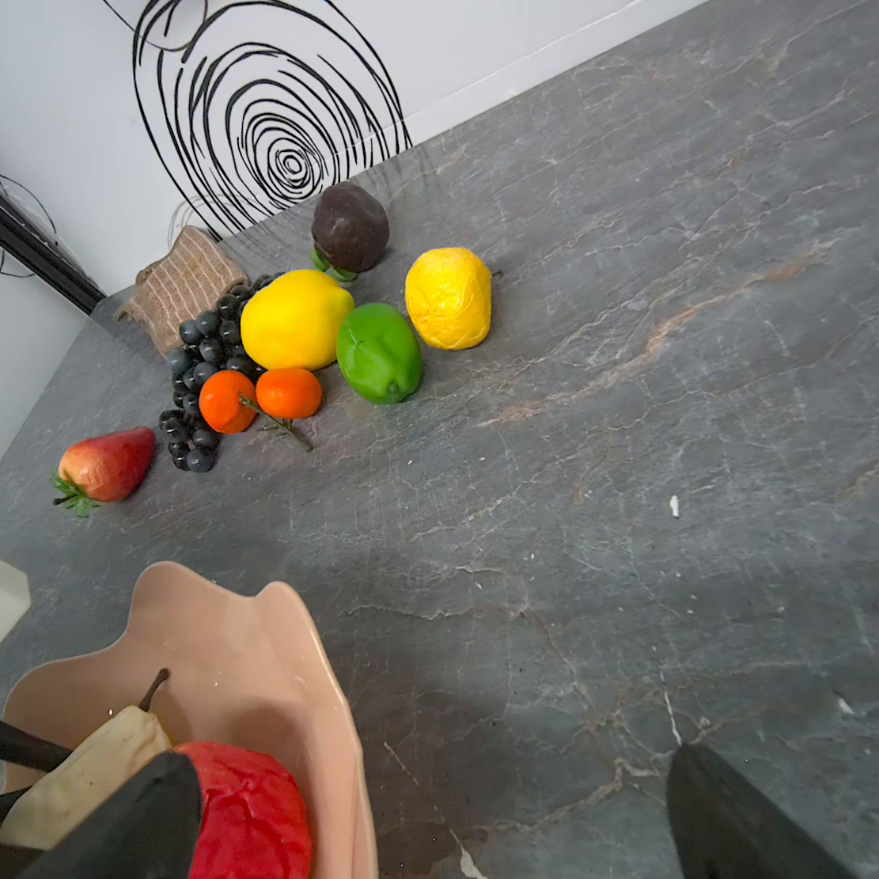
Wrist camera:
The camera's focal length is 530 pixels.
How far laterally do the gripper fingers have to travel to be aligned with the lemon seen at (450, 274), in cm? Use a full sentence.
Lining my fingers up with the lemon seen at (450, 274) takes a sideways move of 1.5 cm to the right.
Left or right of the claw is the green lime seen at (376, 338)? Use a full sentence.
Relative to the gripper, the green lime seen at (376, 338) is on the left.
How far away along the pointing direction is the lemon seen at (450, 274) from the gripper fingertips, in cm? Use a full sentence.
Looking down the gripper's axis, the fingertips are behind the lemon seen at (450, 274) by 24.9 cm.
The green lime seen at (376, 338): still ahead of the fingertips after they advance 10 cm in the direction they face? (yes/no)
Yes.
